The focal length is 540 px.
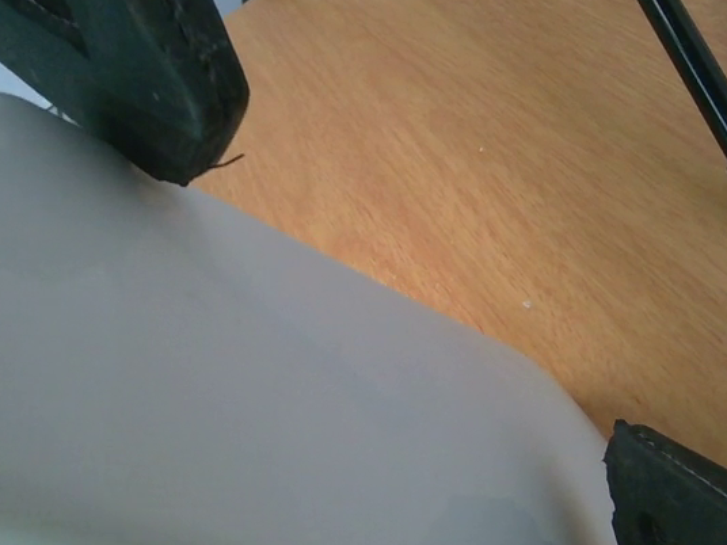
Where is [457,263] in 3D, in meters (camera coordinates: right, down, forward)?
(0.045, -0.004, 0.257)

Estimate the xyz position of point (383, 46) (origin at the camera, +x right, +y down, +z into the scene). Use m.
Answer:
(0.014, -0.163, 0.383)

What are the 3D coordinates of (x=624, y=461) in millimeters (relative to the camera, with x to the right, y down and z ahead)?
(44, 32, 89)

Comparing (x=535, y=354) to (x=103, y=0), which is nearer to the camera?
(x=103, y=0)

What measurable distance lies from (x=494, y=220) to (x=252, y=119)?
0.226 metres

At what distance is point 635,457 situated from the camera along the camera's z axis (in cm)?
8.5

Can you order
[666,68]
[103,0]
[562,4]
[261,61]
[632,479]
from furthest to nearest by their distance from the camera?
[261,61] > [562,4] > [666,68] > [632,479] > [103,0]

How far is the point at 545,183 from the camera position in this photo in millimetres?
260

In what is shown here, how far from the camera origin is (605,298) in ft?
0.711

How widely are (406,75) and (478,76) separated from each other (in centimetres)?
5.3

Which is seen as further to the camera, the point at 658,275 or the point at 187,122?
the point at 658,275

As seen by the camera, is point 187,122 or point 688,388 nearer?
point 187,122

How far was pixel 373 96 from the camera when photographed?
0.357 meters

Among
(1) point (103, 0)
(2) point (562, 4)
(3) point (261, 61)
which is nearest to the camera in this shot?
(1) point (103, 0)

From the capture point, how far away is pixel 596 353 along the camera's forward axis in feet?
0.681

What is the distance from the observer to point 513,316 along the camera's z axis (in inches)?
9.07

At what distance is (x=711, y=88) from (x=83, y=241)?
0.239 metres

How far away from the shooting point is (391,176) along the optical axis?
308 millimetres

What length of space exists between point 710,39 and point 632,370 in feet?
0.593

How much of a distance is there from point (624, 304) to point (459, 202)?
3.84 inches

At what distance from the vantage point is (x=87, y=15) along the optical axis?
4.7cm

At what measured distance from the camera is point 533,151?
27.3cm

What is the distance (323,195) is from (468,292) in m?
0.120
